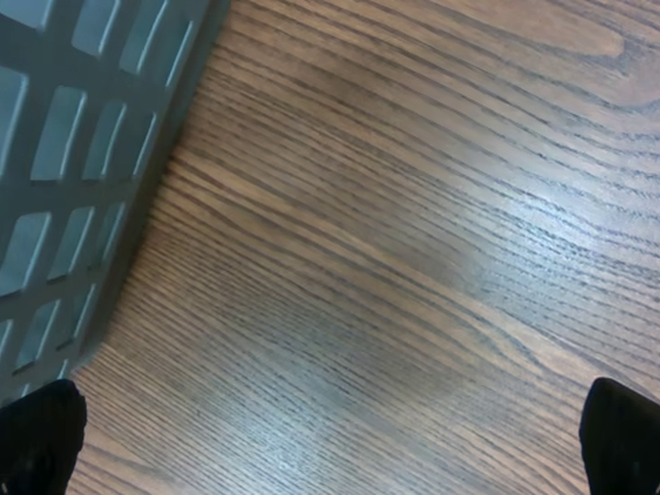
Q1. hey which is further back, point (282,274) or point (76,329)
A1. point (282,274)

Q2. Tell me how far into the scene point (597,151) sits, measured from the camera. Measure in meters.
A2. 0.189

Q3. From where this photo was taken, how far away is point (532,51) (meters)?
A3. 0.189

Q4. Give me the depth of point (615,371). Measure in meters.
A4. 0.196

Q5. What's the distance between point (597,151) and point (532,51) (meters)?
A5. 0.050

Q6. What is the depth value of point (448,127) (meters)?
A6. 0.198

